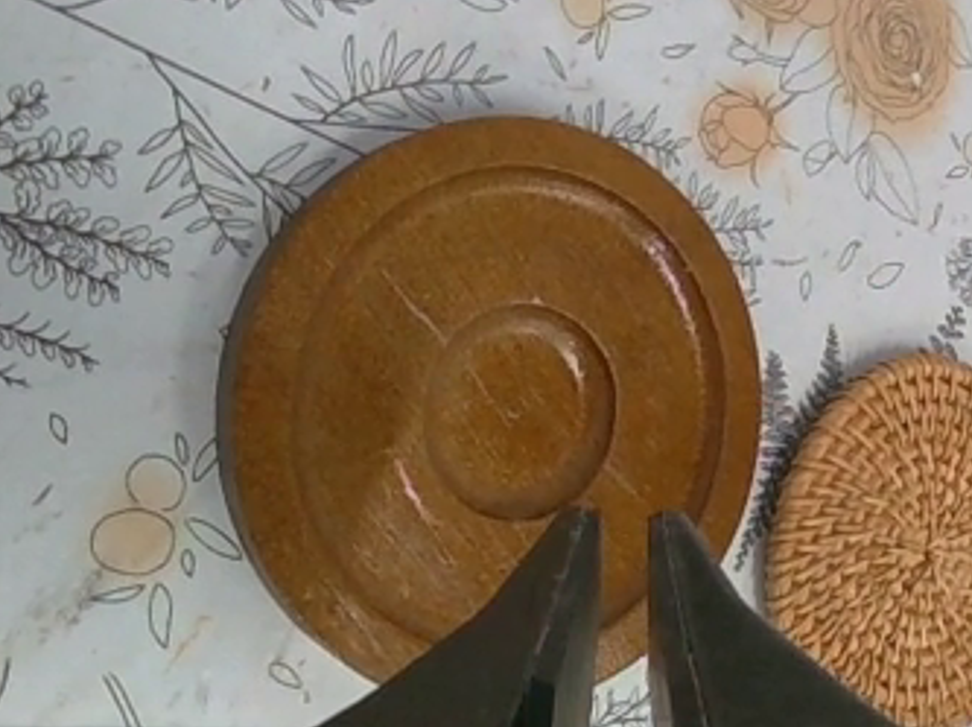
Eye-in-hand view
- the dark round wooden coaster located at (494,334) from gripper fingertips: 70 millimetres.
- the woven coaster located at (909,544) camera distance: 275 millimetres.
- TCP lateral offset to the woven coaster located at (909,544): 67 millimetres to the right.
